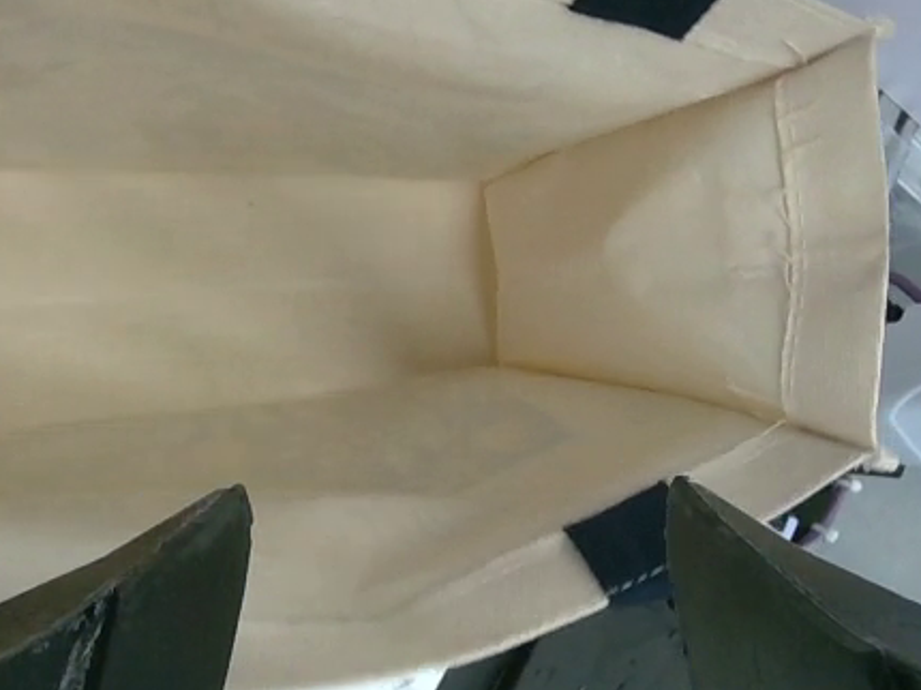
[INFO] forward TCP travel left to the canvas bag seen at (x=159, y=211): 0.23 meters
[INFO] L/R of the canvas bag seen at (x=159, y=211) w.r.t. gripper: Left
